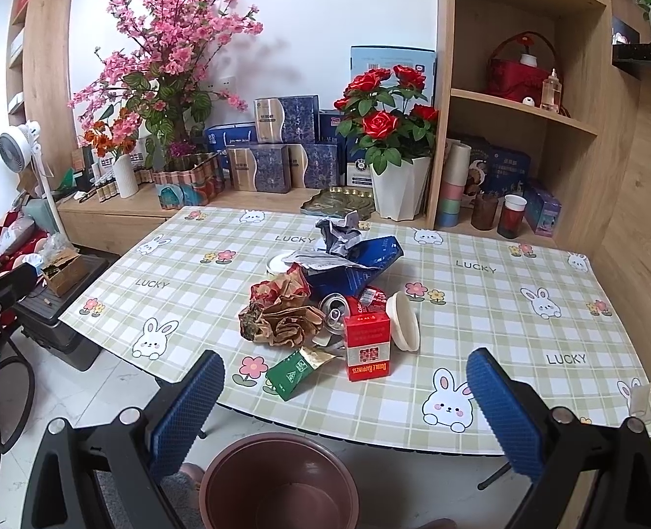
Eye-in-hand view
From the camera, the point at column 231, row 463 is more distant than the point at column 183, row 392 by 0.357 m.
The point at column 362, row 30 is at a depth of 0.803 m.
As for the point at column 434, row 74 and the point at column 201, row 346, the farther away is the point at column 434, row 74.
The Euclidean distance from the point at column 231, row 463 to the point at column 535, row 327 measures 0.601 m.
